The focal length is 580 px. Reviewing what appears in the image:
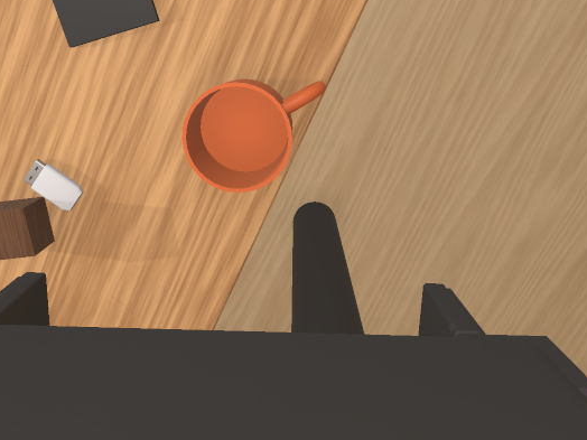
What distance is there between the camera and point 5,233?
19.53 inches

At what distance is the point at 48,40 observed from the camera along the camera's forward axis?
495mm

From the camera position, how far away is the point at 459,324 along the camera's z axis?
0.14m

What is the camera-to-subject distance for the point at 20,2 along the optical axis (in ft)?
1.60

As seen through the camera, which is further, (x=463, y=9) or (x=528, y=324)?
(x=528, y=324)

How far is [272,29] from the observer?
0.49m

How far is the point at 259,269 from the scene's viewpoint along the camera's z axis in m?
1.25

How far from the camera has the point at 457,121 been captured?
116.2cm

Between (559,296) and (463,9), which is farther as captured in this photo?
(559,296)

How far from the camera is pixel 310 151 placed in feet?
3.87

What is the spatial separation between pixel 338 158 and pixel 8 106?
75.7cm

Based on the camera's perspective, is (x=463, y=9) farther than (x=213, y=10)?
Yes

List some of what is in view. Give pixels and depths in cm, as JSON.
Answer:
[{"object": "plug", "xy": [54, 185], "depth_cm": 52.0}, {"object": "cube", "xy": [15, 228], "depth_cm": 49.5}, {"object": "mug", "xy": [242, 133], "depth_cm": 51.2}]

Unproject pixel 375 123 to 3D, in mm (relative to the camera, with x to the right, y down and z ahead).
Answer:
(165, -193, 1164)

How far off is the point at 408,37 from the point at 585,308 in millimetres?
697

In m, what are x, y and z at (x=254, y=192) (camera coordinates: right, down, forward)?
(-0.035, -0.026, 0.530)

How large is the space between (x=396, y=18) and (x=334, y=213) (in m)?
0.40

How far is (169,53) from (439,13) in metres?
0.76
